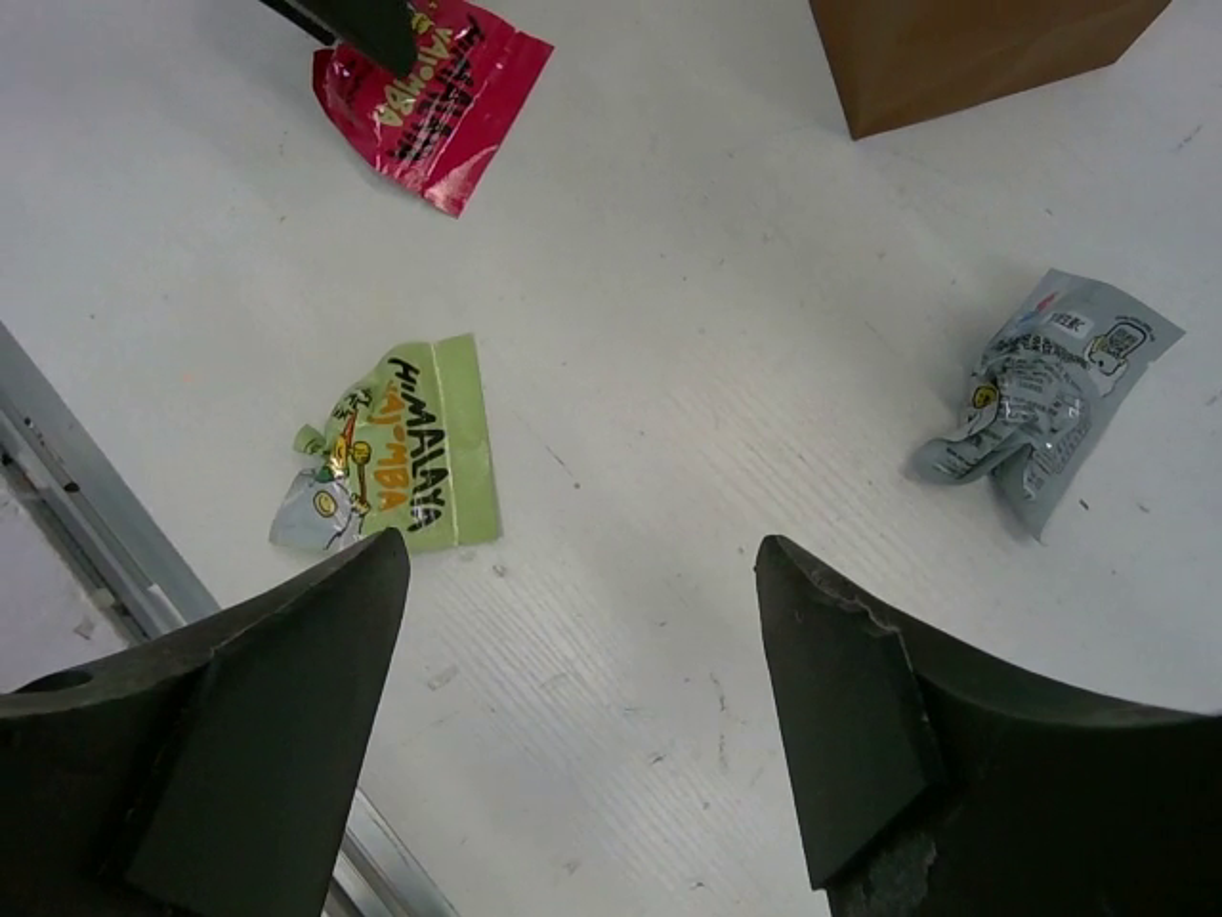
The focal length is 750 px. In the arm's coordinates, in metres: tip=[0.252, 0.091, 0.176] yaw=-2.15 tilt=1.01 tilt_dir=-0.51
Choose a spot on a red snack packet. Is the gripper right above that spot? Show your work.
Red snack packet: pixel (430, 128)
Going straight down, the gripper lands at: (635, 557)
Gap right in the image ≈ -0.090 m
Gap up in the image ≈ 0.186 m
Image right, in the arm's axes = (cos(yaw), sin(yaw)) = (cos(-2.15), sin(-2.15)) = (-0.547, -0.837)
Image up, in the arm's axes = (-sin(yaw), cos(yaw)) = (0.837, -0.547)
Move = gap right × image right + gap up × image up = -0.090 × (-0.547, -0.837) + 0.186 × (0.837, -0.547) = (0.205, -0.026) m
Goal = tip + move = (0.252, 0.091) + (0.205, -0.026) = (0.457, 0.065) m
Distance to move = √(0.205² + (-0.026)²) = 0.207 m
Lined up (within 0.02 m)? 0.207 ≥ 0.02, so no
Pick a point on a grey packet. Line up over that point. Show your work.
Grey packet: pixel (1062, 363)
Going straight down, the gripper lands at: (635, 557)
Gap right in the image ≈ 0.161 m
Gap up in the image ≈ 0.072 m
Image right, in the arm's axes = (cos(yaw), sin(yaw)) = (cos(-2.15), sin(-2.15)) = (-0.547, -0.837)
Image up, in the arm's axes = (-sin(yaw), cos(yaw)) = (0.837, -0.547)
Move = gap right × image right + gap up × image up = 0.161 × (-0.547, -0.837) + 0.072 × (0.837, -0.547) = (-0.028, -0.174) m
Goal = tip + move = (0.252, 0.091) + (-0.028, -0.174) = (0.224, -0.083) m
Distance to move = √((-0.028)² + (-0.174)²) = 0.176 m
Lined up to begin with (within 0.02 m)? 0.176 ≥ 0.02, so no
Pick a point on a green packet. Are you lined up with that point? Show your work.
Green packet: pixel (405, 453)
Going straight down, the gripper lands at: (635, 557)
Gap right in the image ≈ -0.093 m
Gap up in the image ≈ 0.040 m
Image right, in the arm's axes = (cos(yaw), sin(yaw)) = (cos(-2.15), sin(-2.15)) = (-0.547, -0.837)
Image up, in the arm's axes = (-sin(yaw), cos(yaw)) = (0.837, -0.547)
Move = gap right × image right + gap up × image up = -0.093 × (-0.547, -0.837) + 0.040 × (0.837, -0.547) = (0.084, 0.056) m
Goal = tip + move = (0.252, 0.091) + (0.084, 0.056) = (0.336, 0.147) m
Distance to move = √(0.084² + 0.056²) = 0.101 m
Lined up (within 0.02 m)? 0.101 ≥ 0.02, so no
